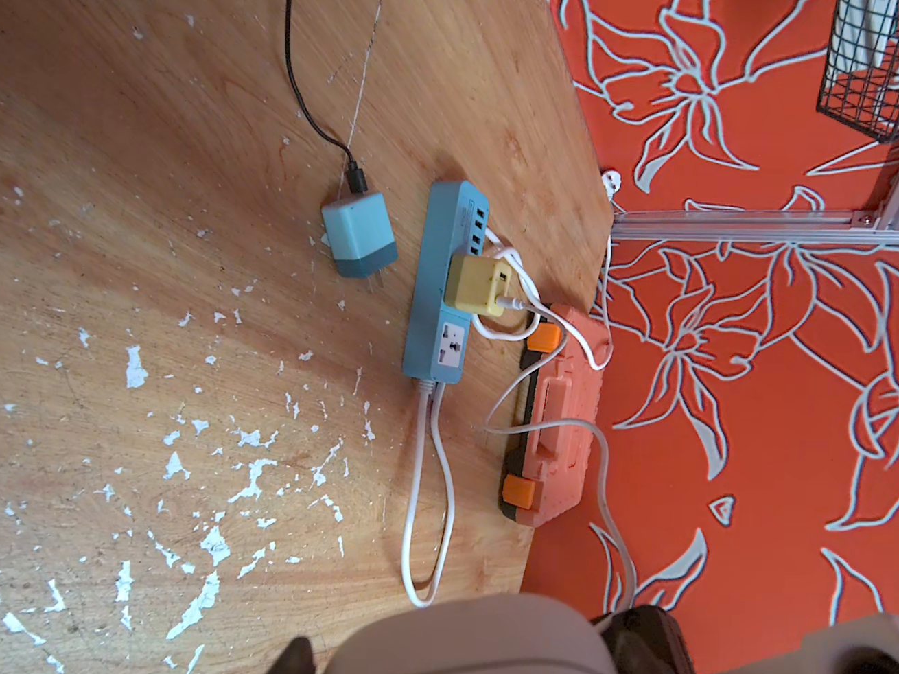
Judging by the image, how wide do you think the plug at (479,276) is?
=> About 4.9 centimetres across.
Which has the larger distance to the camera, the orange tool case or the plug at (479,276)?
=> The farther one is the orange tool case.
